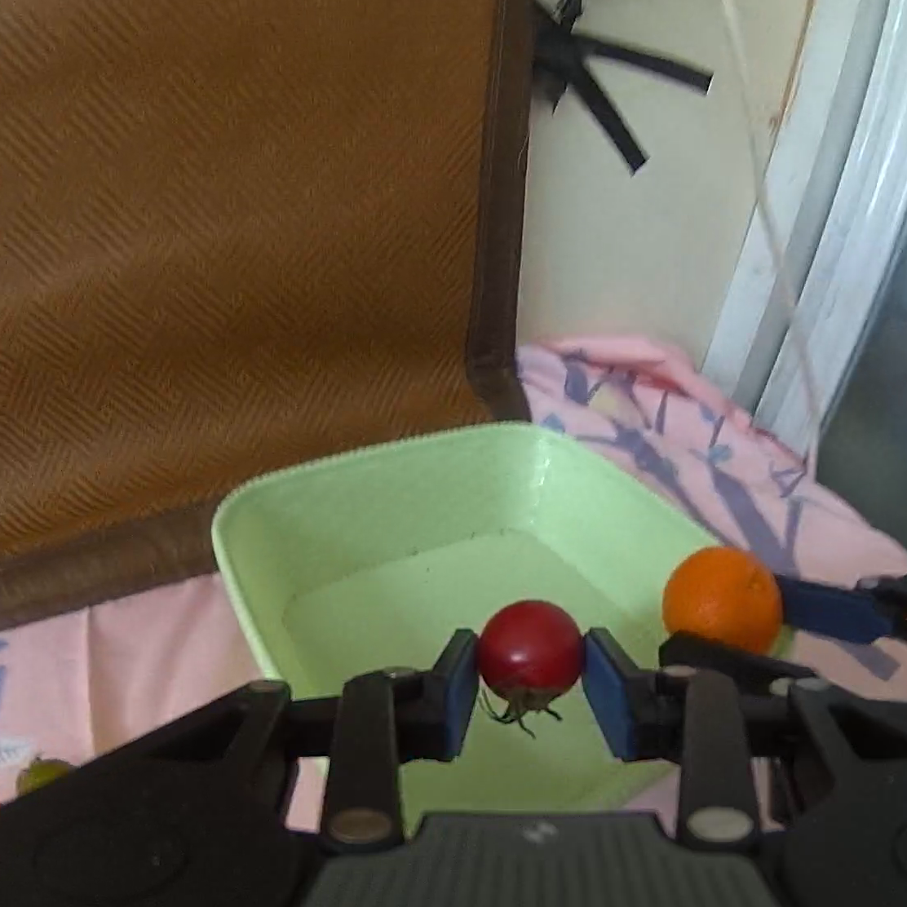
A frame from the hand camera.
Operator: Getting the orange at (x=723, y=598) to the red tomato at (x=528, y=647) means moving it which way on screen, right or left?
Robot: left
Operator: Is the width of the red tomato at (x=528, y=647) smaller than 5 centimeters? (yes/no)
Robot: yes
